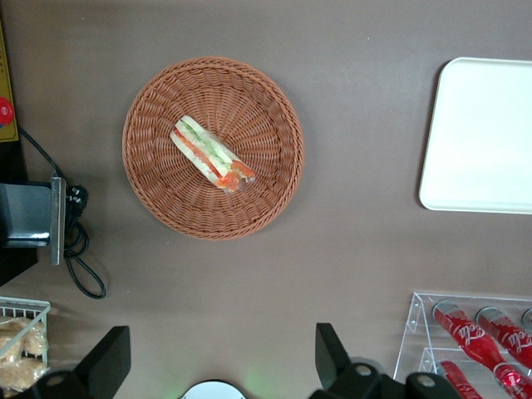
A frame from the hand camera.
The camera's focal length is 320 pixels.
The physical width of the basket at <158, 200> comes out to 0.290 m.
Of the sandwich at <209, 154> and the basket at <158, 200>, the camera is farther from the basket.
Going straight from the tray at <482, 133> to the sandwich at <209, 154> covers 0.485 m.
